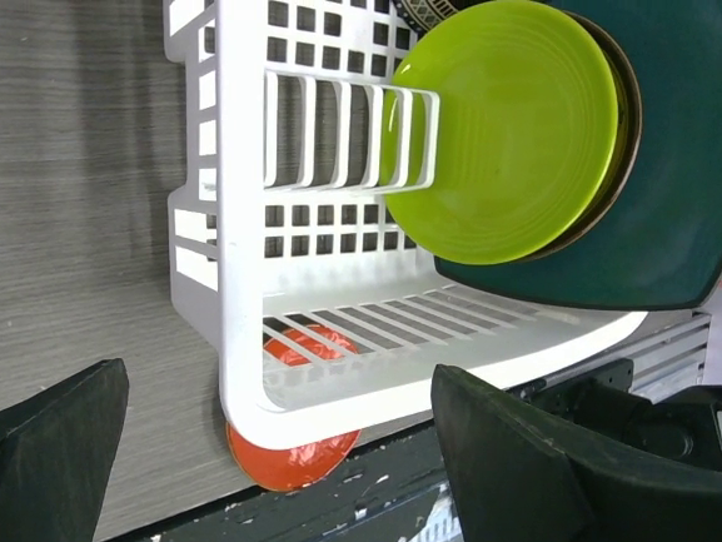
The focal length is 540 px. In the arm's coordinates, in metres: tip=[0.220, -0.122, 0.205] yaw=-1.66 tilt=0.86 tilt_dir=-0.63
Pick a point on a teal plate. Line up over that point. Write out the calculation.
Teal plate: at (646, 263)
Spot straight below the gripper: (107, 285)
Gap right in the picture ~ 0.259 m
Gap up in the picture ~ 0.015 m
Picture right, in the arm's axes = (cos(yaw), sin(yaw)) = (cos(-1.66), sin(-1.66)) = (-0.089, -0.996)
Picture up, in the arm's axes = (-sin(yaw), cos(yaw)) = (0.996, -0.089)
Move = gap right * picture right + gap up * picture up = 0.259 * (-0.089, -0.996) + 0.015 * (0.996, -0.089) = (-0.008, -0.259) m
Target = tip + move = (0.220, -0.122) + (-0.008, -0.259) = (0.212, -0.381) m
Distance to move = sqrt((-0.008)**2 + (-0.259)**2) = 0.259 m
Already lined up (within 0.02 m)? 0.259 >= 0.02, so no
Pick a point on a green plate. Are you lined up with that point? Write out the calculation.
Green plate: at (509, 61)
Spot straight below the gripper: (107, 285)
Gap right in the picture ~ 0.206 m
Gap up in the picture ~ 0.127 m
Picture right, in the arm's axes = (cos(yaw), sin(yaw)) = (cos(-1.66), sin(-1.66)) = (-0.089, -0.996)
Picture up, in the arm's axes = (-sin(yaw), cos(yaw)) = (0.996, -0.089)
Move = gap right * picture right + gap up * picture up = 0.206 * (-0.089, -0.996) + 0.127 * (0.996, -0.089) = (0.108, -0.216) m
Target = tip + move = (0.220, -0.122) + (0.108, -0.216) = (0.328, -0.338) m
Distance to move = sqrt(0.108**2 + (-0.216)**2) = 0.241 m
Lined up (within 0.02 m)? 0.241 >= 0.02, so no
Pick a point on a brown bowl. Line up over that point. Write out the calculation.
Brown bowl: at (631, 112)
Spot straight below the gripper: (107, 285)
Gap right in the picture ~ 0.238 m
Gap up in the picture ~ 0.096 m
Picture right, in the arm's axes = (cos(yaw), sin(yaw)) = (cos(-1.66), sin(-1.66)) = (-0.089, -0.996)
Picture up, in the arm's axes = (-sin(yaw), cos(yaw)) = (0.996, -0.089)
Move = gap right * picture right + gap up * picture up = 0.238 * (-0.089, -0.996) + 0.096 * (0.996, -0.089) = (0.074, -0.246) m
Target = tip + move = (0.220, -0.122) + (0.074, -0.246) = (0.294, -0.368) m
Distance to move = sqrt(0.074**2 + (-0.246)**2) = 0.257 m
Already lined up (within 0.02 m)? 0.257 >= 0.02, so no
